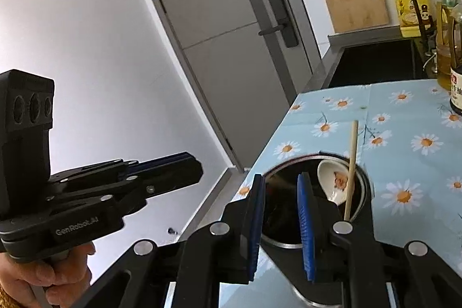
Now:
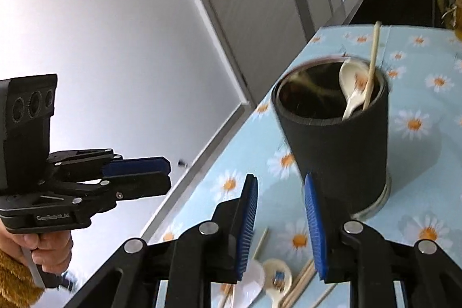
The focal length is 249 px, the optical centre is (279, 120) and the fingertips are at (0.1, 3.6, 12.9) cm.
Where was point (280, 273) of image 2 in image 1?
out of view
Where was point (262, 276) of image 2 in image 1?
out of view
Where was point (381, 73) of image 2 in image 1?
[361, 171]
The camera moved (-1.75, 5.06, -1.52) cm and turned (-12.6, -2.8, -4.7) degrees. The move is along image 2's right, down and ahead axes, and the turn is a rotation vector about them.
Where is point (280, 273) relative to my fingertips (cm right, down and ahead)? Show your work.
Match in image 1: out of view, so can't triangulate
Estimated depth ~ 24.8 cm
Right of the camera ~ 0.2 cm
Down from the camera ~ 17.6 cm
From the fingertips = (right, down, depth) - fingertips = (0.2, 17.6, 24.8) - (0.1, 3.6, 12.9) = (0.1, 14.0, 11.9) cm
Between the fingers? no
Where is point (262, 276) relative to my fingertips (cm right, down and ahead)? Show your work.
Match in image 1: out of view, so can't triangulate
Estimated depth ~ 24.1 cm
Right of the camera ~ -1.9 cm
Down from the camera ~ 17.7 cm
From the fingertips = (right, down, depth) - fingertips = (-1.9, 17.7, 24.1) - (0.1, 3.6, 12.9) = (-2.0, 14.1, 11.2) cm
Between the fingers? no
